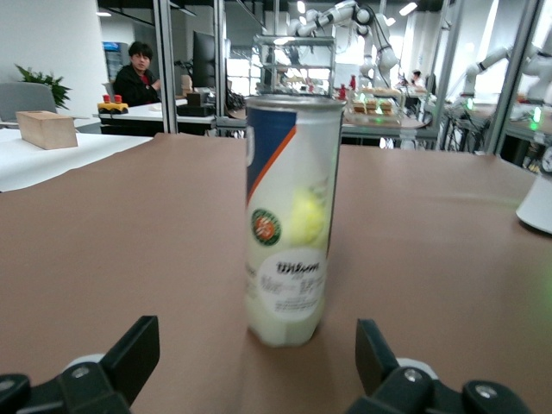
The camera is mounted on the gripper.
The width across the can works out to 6 centimetres.
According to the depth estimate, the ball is 24 centimetres from the camera.
